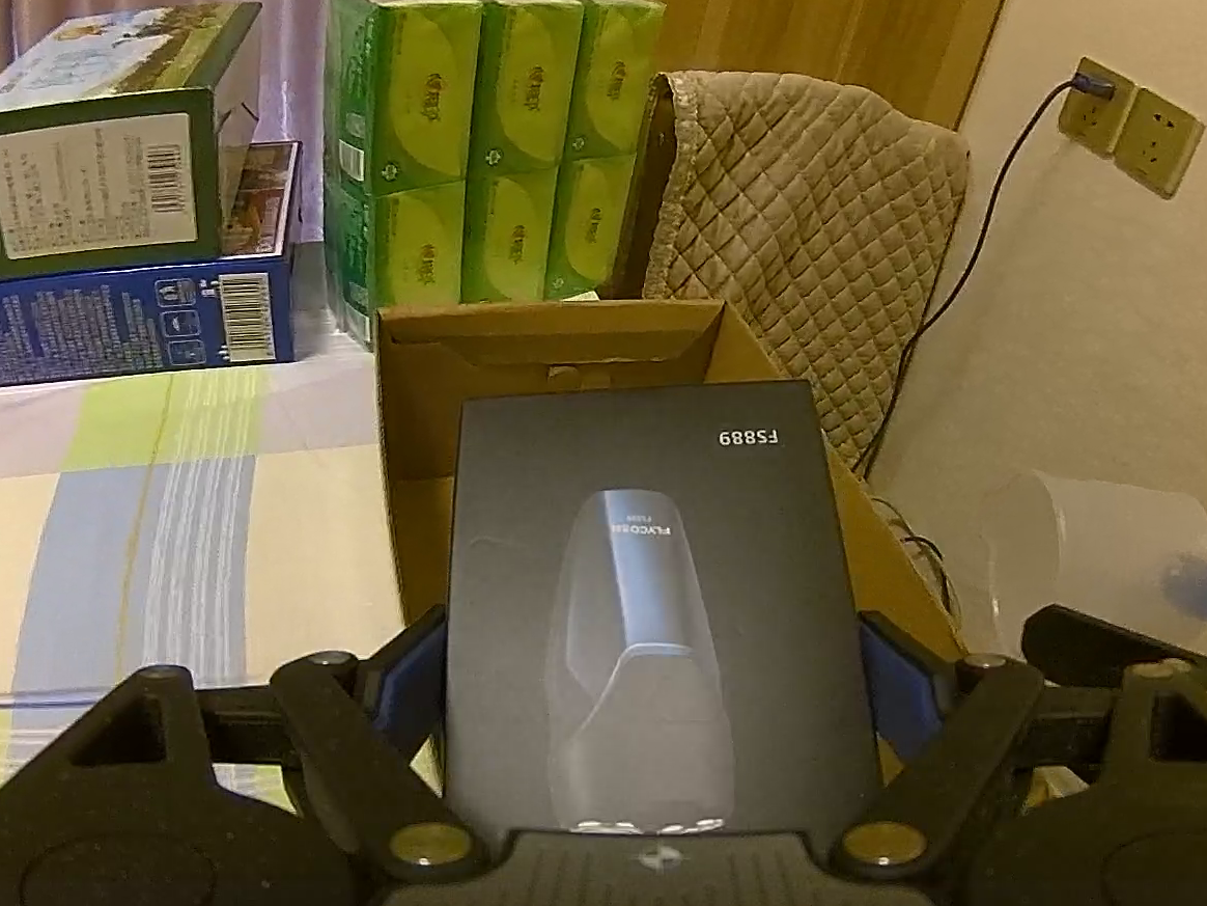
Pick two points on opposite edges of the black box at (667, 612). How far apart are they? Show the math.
True size ≈ 7.5 cm
Endpoints: (448, 609), (854, 616)
Size in pixels = sqrt((854 - 448)^2 + (616 - 609)^2) = 406 px
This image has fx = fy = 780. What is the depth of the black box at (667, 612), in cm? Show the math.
Distance = focal length * true size / size in pixels = 780 * 7.5 / 406 = 14.4 cm
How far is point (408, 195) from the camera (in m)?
0.50
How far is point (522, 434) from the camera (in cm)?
15.8
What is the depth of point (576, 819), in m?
0.12
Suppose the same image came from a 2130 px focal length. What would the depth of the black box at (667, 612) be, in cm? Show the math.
Distance = focal length * true size / size in pixels = 2130 * 7.5 / 406 = 39.3 cm
